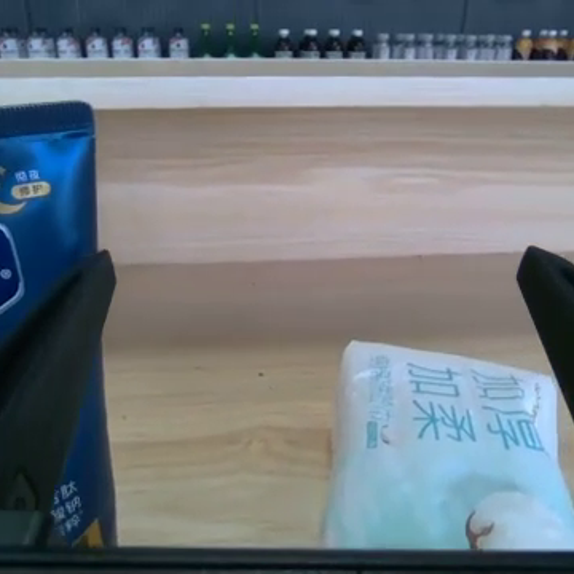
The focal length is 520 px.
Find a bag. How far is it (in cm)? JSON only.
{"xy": [448, 479], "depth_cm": 18.0}
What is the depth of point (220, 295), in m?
0.398
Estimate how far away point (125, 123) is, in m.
0.382
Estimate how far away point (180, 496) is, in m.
0.252
